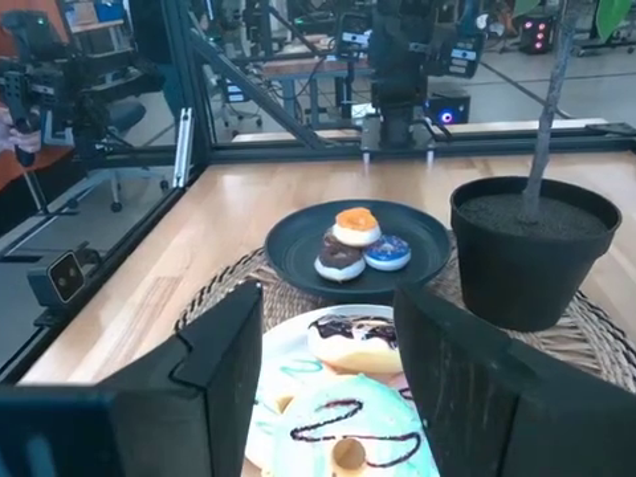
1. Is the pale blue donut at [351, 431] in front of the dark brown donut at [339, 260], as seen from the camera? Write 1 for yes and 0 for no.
1
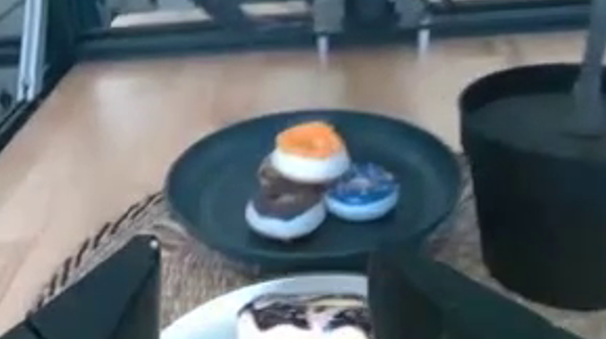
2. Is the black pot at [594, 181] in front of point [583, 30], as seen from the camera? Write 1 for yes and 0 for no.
1
